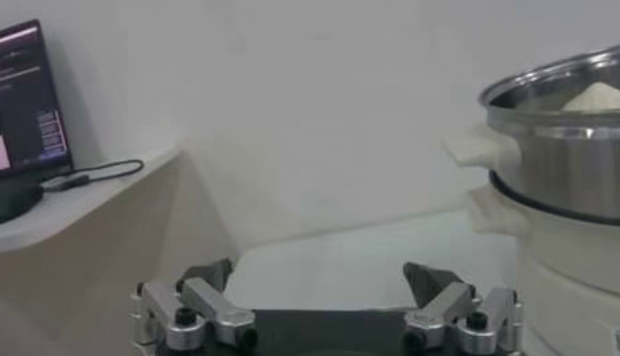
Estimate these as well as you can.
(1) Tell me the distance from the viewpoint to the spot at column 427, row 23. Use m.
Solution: Around 0.640 metres.
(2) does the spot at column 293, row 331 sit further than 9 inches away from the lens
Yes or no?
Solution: No.
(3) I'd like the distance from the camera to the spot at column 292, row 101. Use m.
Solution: Around 0.700 metres.
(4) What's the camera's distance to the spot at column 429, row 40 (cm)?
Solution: Around 64.7 centimetres.
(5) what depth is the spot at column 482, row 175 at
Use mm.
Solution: Around 689 millimetres.
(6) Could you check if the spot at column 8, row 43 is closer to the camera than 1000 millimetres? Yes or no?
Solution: Yes.
